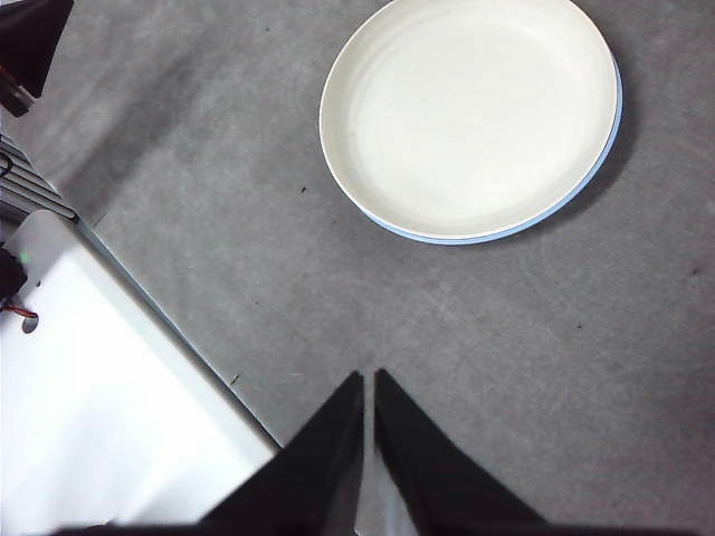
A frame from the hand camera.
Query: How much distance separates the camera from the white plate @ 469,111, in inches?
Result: 14.8
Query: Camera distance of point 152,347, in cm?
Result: 40.5
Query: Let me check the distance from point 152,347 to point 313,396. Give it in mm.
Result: 146
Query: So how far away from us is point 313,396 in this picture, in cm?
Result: 35.2
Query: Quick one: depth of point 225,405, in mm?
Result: 368
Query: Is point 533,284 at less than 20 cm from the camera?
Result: No
